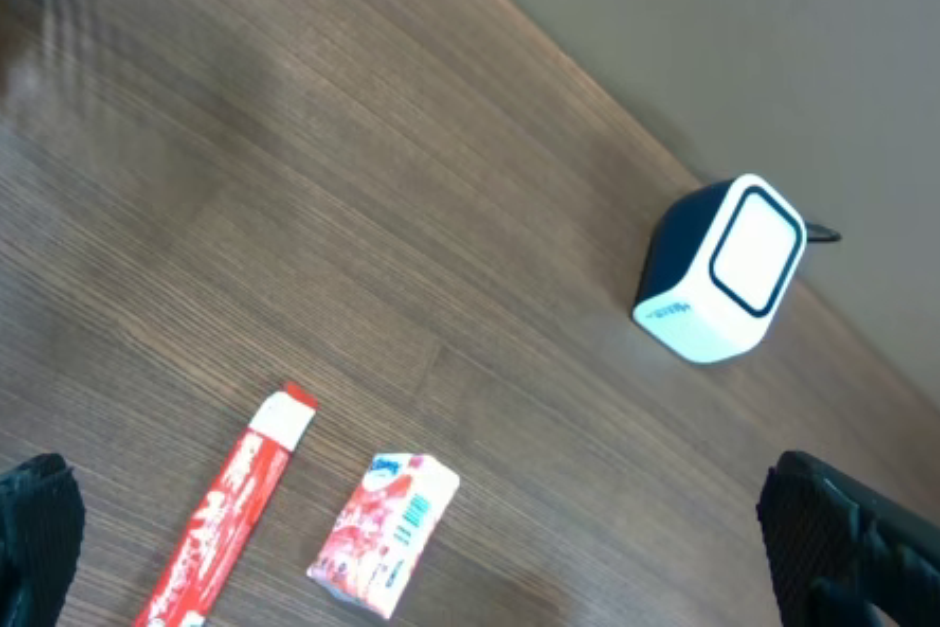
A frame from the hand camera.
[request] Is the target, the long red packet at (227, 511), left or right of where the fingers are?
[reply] left
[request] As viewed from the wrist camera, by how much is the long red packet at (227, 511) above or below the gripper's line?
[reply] down by 19 centimeters
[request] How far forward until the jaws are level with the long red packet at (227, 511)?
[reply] 17 centimeters
